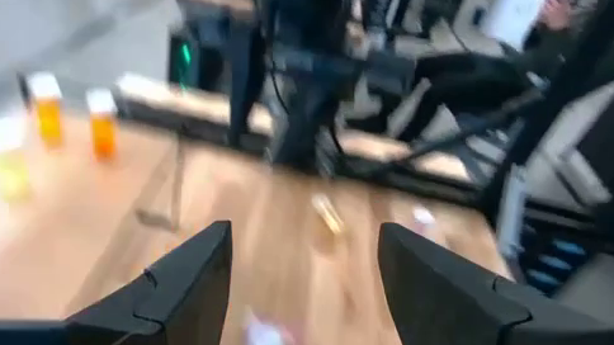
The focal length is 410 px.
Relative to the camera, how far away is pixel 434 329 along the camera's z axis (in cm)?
7.9

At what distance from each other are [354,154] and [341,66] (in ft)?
1.608

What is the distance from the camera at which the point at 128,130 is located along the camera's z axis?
48.2 cm

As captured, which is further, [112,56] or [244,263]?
[112,56]

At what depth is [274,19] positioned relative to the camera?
12.71 inches

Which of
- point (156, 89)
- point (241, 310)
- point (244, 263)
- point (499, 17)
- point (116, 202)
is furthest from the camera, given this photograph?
point (499, 17)

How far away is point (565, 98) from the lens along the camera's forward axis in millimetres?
646

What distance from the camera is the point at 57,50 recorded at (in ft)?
8.611

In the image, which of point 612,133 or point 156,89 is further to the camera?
point 612,133

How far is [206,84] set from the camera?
80.42 inches

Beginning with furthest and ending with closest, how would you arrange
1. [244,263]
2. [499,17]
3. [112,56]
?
[499,17] → [112,56] → [244,263]

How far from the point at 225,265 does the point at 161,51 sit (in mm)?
3207

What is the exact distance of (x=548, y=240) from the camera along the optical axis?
793 mm

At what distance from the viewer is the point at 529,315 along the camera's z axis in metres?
0.063

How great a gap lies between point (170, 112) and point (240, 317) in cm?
46.1

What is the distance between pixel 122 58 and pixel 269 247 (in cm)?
263.3

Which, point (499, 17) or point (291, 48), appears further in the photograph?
point (499, 17)

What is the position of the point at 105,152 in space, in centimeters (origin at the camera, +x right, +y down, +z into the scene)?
(-22.1, -2.2, 43.3)

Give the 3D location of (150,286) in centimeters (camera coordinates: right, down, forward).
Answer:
(-2.7, 1.9, 6.8)

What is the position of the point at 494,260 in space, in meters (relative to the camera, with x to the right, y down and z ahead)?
(0.300, 0.142, 0.684)

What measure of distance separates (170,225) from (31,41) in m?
2.826

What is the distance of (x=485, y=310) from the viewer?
0.064m

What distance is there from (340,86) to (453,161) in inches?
24.80
